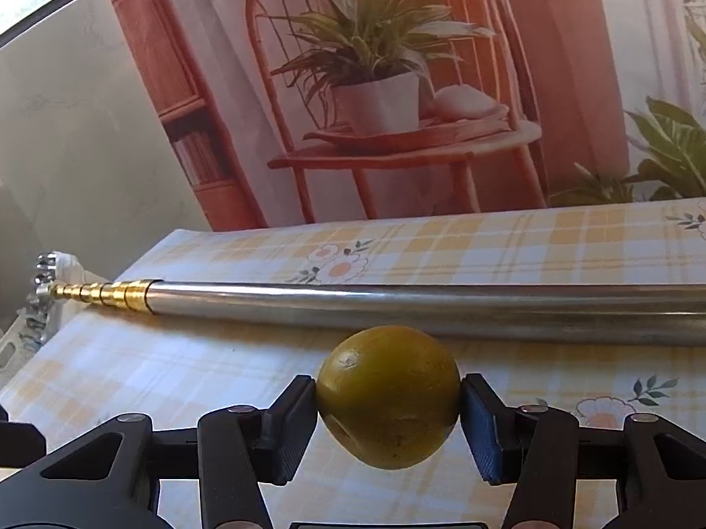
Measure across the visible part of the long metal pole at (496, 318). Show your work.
Actual size ≈ 2.5 cm
Endpoints: (496, 286), (496, 339)
Size in pixels = 339 − 286 = 53 px
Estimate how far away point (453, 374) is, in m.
0.134
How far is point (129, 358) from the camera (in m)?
0.358
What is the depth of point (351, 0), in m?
0.608
